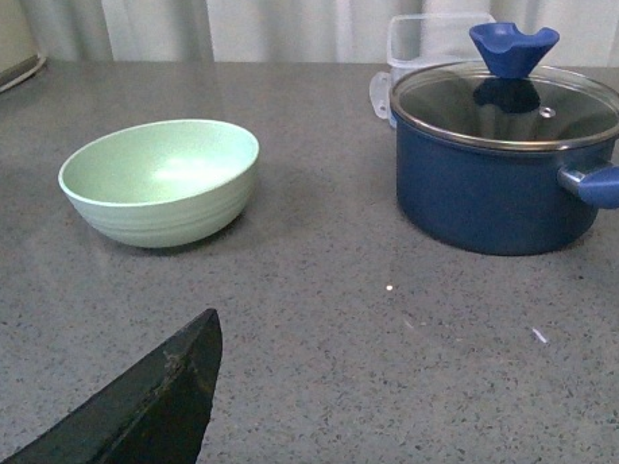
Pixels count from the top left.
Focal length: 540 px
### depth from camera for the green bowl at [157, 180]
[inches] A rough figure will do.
Approx. 17 in

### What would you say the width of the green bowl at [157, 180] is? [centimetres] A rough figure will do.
Approx. 12 cm

